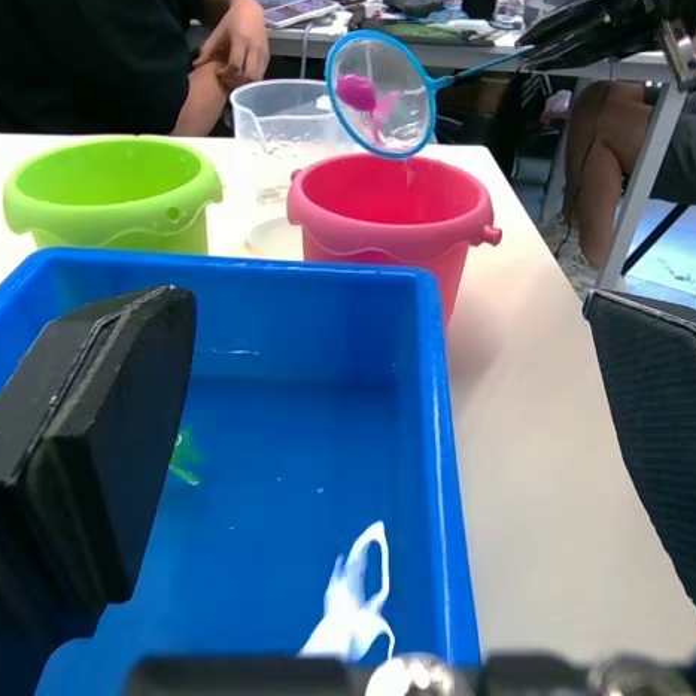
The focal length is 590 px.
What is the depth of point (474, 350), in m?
0.378
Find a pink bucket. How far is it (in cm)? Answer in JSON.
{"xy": [364, 207], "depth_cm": 39.4}
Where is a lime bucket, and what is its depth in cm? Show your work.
Pixel: (118, 210)
Endpoints: (5, 188), (221, 197)
Span in the image = √((221 − 5)² + (197 − 188)²) = 216 px
True span ≈ 11.4 cm
Distance from the camera = focal length × true span ÷ span in the image = 590 × 11.4 ÷ 216 = 31.1 cm
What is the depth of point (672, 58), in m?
0.339
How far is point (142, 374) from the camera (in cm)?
7.1
